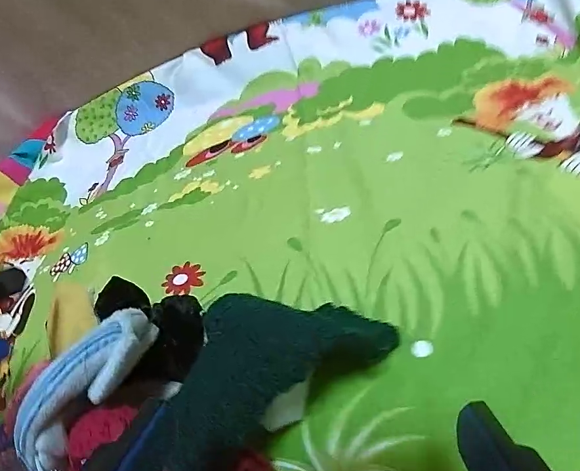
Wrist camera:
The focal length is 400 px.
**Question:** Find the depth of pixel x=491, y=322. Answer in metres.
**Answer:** 0.195 m or so.

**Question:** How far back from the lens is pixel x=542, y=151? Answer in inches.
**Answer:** Roughly 10.5 in from the viewpoint.

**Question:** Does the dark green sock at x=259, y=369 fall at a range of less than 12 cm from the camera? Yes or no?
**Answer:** no

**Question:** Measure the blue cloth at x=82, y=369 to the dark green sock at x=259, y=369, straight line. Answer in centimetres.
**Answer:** Estimated: 9.0 cm.

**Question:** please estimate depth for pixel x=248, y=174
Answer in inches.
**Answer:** 14.7 in, roughly.

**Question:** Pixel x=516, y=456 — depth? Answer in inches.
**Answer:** That's 2.8 in.

